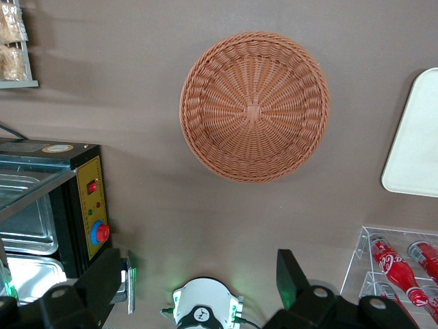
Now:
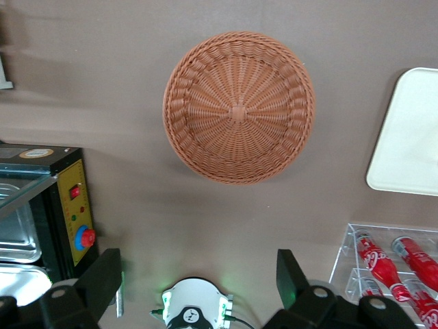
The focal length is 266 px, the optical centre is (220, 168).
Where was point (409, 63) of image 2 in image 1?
[426, 63]
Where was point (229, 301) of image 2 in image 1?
[240, 303]
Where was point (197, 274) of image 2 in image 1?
[208, 274]
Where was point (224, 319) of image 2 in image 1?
[234, 321]
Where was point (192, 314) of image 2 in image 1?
[203, 313]
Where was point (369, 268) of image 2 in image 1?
[385, 271]
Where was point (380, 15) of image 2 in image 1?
[396, 15]
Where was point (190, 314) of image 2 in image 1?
[201, 313]
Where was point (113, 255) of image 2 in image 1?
on the gripper
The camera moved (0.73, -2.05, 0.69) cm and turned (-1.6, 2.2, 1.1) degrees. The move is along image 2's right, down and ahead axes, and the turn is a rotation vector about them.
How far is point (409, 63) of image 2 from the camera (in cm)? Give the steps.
Same point in image 1: (426, 63)
Lens distortion: small
Without the rotation = (426, 63) rotated by (1.6, -2.2, -1.1) degrees = (410, 54)
Parallax in y = 54 - 63 = -9 px, too small to triangulate
Estimated depth: about 51.8 cm
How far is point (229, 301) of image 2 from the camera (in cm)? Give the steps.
Same point in image 1: (240, 303)
Lens distortion: small
Without the rotation = (240, 303) rotated by (1.6, -2.2, -1.1) degrees = (232, 293)
Parallax in y = 293 - 301 = -8 px, too small to triangulate
Estimated depth: about 76.3 cm
